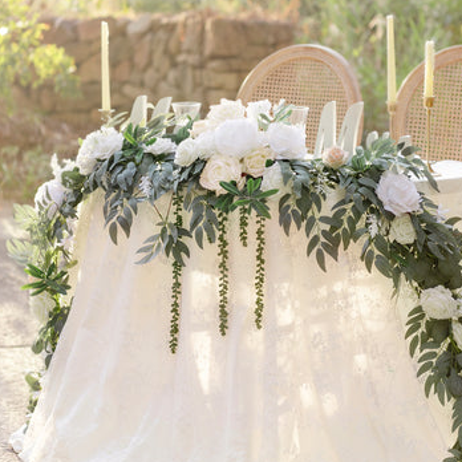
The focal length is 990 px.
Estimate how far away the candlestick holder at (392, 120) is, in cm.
279.5
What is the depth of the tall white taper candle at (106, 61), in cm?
272.7
